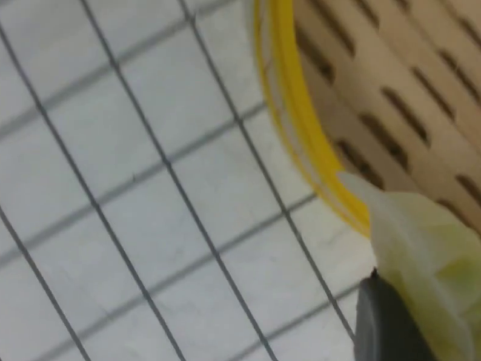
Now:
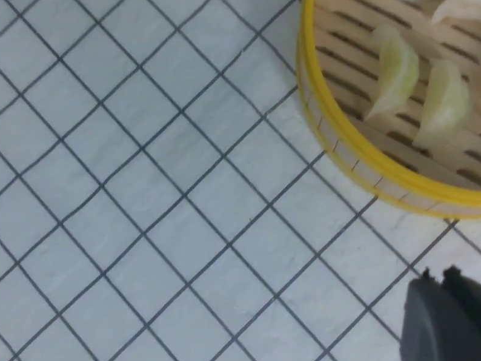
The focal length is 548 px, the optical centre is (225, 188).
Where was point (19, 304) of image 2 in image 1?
out of view
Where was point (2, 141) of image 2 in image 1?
out of view
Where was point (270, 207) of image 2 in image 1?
[166, 171]
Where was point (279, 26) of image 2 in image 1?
out of view
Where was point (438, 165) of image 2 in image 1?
[413, 186]
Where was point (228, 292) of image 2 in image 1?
[78, 273]
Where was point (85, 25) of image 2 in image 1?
out of view
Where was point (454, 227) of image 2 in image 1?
hidden
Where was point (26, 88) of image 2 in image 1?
out of view
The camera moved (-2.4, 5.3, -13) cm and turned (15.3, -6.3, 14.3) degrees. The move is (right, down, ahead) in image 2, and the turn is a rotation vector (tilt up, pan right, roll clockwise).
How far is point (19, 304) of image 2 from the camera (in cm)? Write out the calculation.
Same point in image 1: out of view, so can't triangulate
Estimated depth ≈ 40.0 cm
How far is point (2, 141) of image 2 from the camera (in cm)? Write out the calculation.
Same point in image 1: out of view, so can't triangulate
Estimated depth ≈ 42.4 cm
